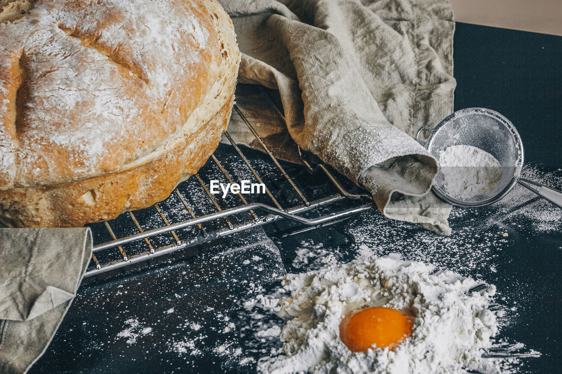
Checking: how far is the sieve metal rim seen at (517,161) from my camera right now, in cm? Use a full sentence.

The distance between the lens and the sieve metal rim seen at (517,161) is 50.0 centimetres.

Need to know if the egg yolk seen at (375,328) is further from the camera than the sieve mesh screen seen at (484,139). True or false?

False.

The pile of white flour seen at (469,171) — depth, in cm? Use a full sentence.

In camera coordinates, the pile of white flour seen at (469,171) has a depth of 50.7 centimetres.

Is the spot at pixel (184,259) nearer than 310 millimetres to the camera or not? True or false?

False.

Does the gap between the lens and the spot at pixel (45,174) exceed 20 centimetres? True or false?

True.

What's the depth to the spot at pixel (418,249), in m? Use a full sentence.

The z-distance from the camera to the spot at pixel (418,249) is 0.467 metres.

